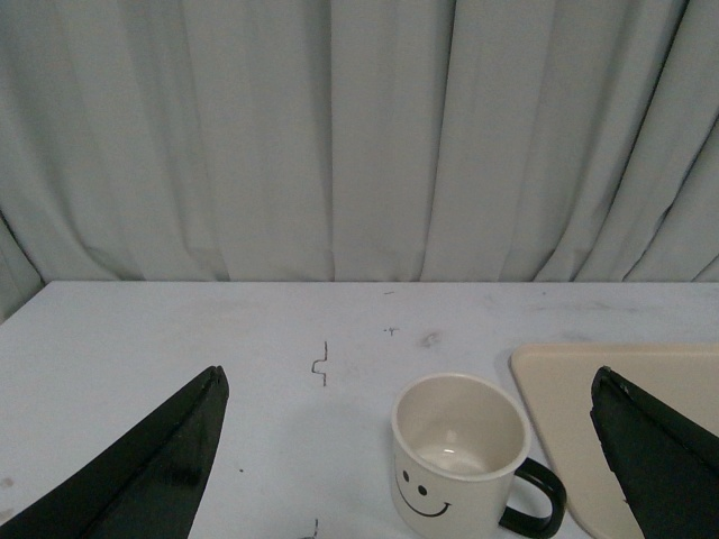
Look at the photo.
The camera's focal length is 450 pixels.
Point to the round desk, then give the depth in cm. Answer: I don't see the round desk anywhere in the frame.
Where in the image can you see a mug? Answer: (461, 455)
